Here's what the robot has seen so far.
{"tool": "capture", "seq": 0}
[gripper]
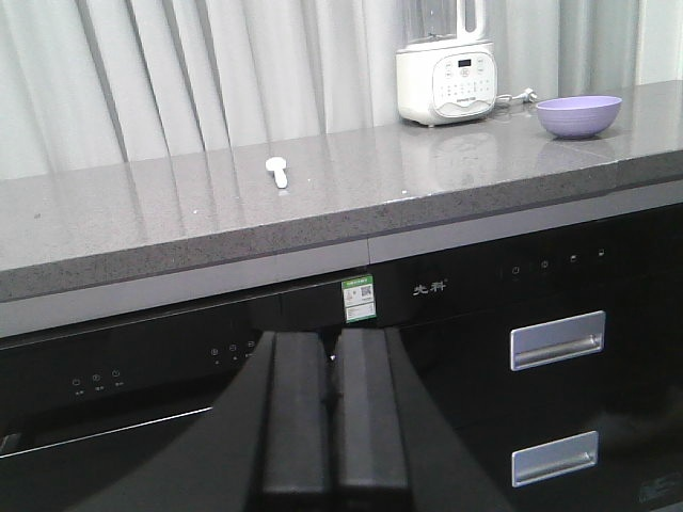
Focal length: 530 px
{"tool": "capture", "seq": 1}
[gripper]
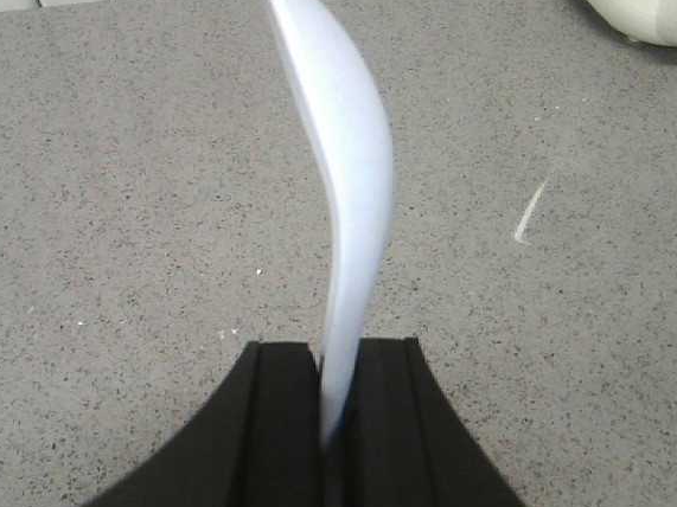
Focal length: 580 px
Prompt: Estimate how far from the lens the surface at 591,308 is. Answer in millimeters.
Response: 395mm

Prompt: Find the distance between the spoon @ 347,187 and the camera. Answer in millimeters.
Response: 96mm

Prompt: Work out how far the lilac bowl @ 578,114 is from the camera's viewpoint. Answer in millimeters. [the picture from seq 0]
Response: 858mm

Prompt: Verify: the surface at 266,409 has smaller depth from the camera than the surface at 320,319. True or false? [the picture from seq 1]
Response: true

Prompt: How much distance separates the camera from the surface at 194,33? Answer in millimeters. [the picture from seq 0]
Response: 1167mm

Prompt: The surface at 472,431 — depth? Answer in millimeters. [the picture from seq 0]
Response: 867mm

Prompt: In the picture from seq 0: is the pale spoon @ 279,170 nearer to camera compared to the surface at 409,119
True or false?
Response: true

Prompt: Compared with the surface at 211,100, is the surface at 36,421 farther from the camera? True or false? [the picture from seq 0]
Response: false

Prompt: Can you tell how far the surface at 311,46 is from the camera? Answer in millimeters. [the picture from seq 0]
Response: 1247mm

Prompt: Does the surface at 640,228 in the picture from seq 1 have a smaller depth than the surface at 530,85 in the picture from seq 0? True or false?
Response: true

